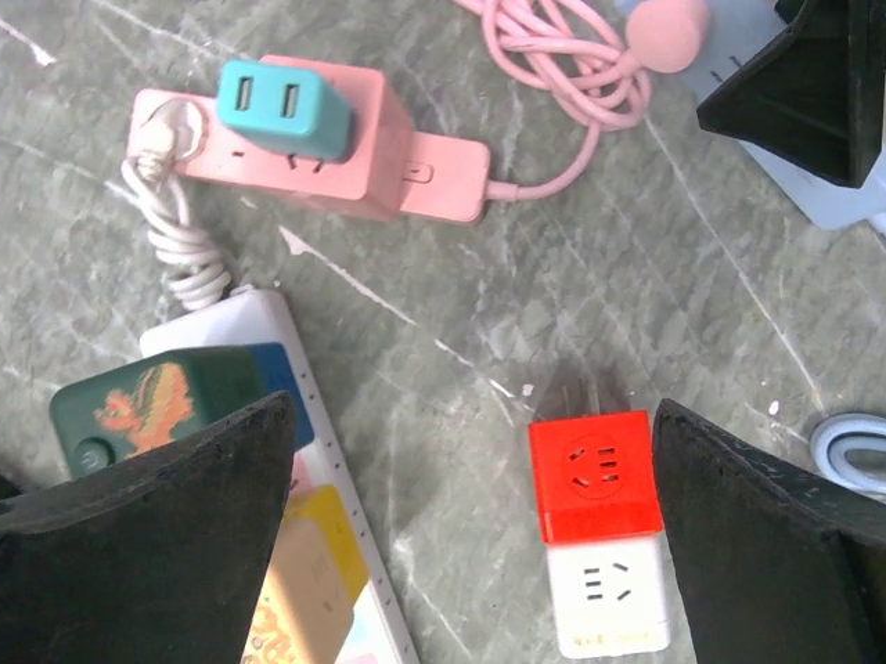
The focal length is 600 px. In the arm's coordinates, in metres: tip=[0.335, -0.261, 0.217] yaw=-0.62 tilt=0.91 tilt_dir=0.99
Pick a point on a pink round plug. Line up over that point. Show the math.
Pink round plug: pixel (669, 44)
Going straight down, the gripper lands at: (506, 374)
Offset right in the picture ≈ 0.078 m
Offset up in the picture ≈ 0.158 m
Picture right, in the arm's axes = (cos(yaw), sin(yaw)) = (cos(-0.62), sin(-0.62)) = (0.814, -0.581)
Picture up, in the arm's axes = (-sin(yaw), cos(yaw)) = (0.581, 0.814)
Move = offset right × picture right + offset up × picture up = 0.078 × (0.814, -0.581) + 0.158 × (0.581, 0.814) = (0.155, 0.083) m
New position = tip + move = (0.335, -0.261) + (0.155, 0.083) = (0.490, -0.178) m
Length of the move = √(0.155² + 0.083²) = 0.176 m
Lined up before moving (within 0.02 m)? 0.176 ≥ 0.02, so no
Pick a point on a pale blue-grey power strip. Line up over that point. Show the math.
Pale blue-grey power strip: pixel (835, 206)
Going straight down, the gripper lands at: (506, 374)
Offset right in the picture ≈ 0.179 m
Offset up in the picture ≈ 0.093 m
Picture right, in the arm's axes = (cos(yaw), sin(yaw)) = (cos(-0.62), sin(-0.62)) = (0.814, -0.581)
Picture up, in the arm's axes = (-sin(yaw), cos(yaw)) = (0.581, 0.814)
Move = offset right × picture right + offset up × picture up = 0.179 × (0.814, -0.581) + 0.093 × (0.581, 0.814) = (0.200, -0.028) m
New position = tip + move = (0.335, -0.261) + (0.200, -0.028) = (0.535, -0.289) m
Length of the move = √(0.200² + (-0.028)²) = 0.202 m
Lined up before moving (within 0.02 m)? 0.202 ≥ 0.02, so no
